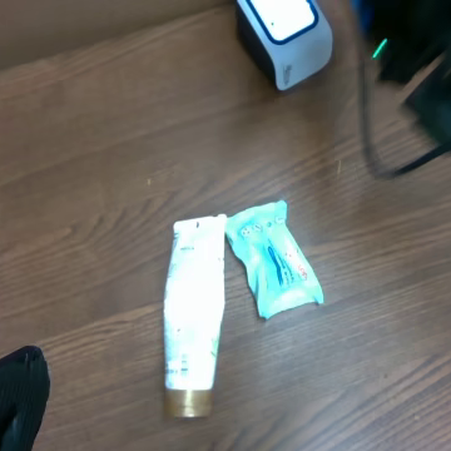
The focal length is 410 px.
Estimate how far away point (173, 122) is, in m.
0.54
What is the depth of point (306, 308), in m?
0.47
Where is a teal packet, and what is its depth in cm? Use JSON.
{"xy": [283, 282], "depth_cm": 45.4}
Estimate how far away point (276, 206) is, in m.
0.49
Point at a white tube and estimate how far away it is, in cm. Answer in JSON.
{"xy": [194, 286], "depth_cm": 44.7}
